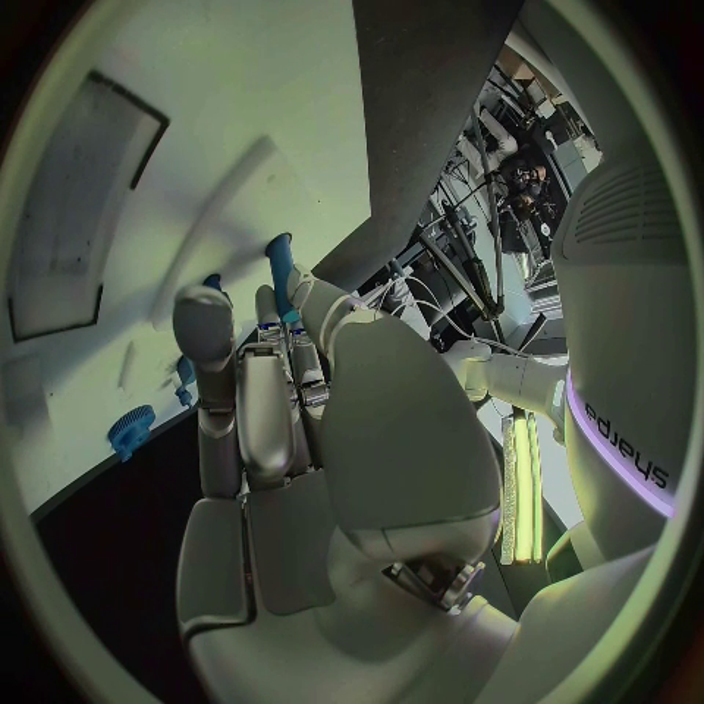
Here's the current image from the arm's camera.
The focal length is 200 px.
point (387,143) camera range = 11.5 centimetres
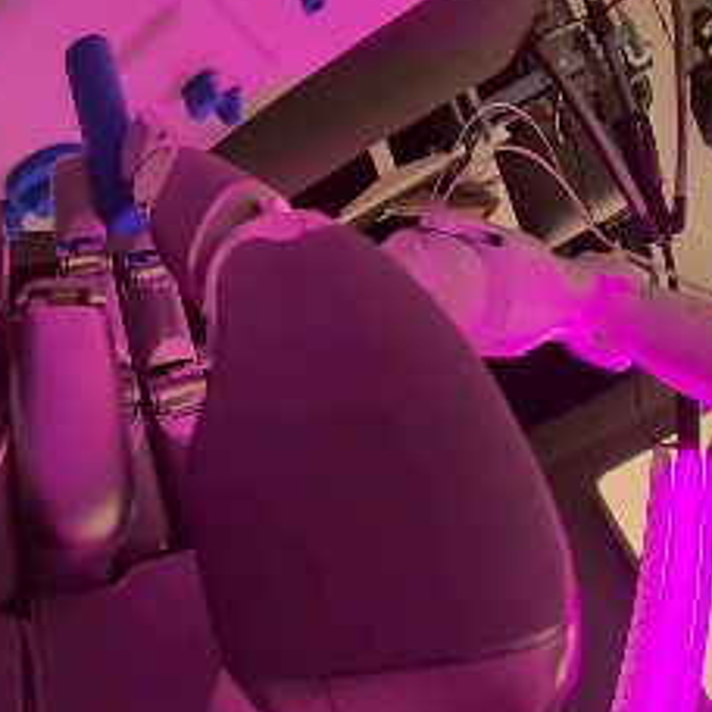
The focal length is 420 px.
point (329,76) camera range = 34.3 centimetres
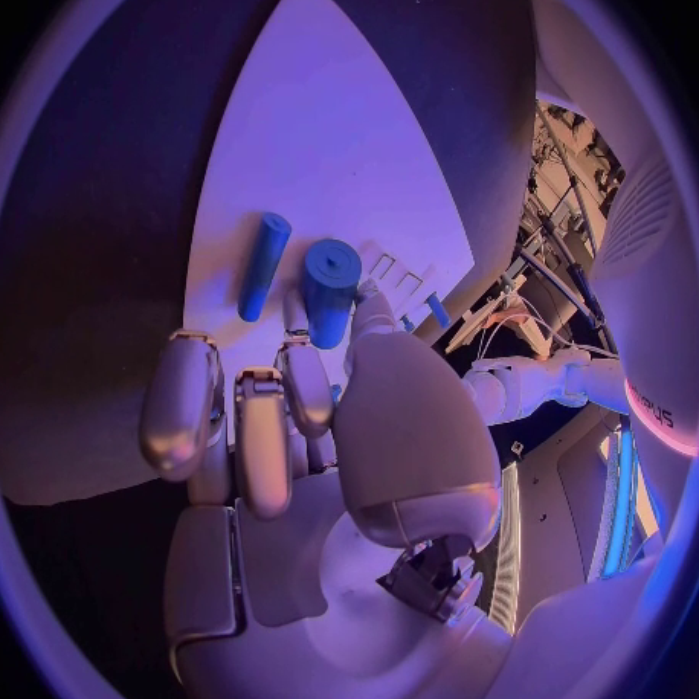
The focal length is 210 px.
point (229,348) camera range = 13.5 centimetres
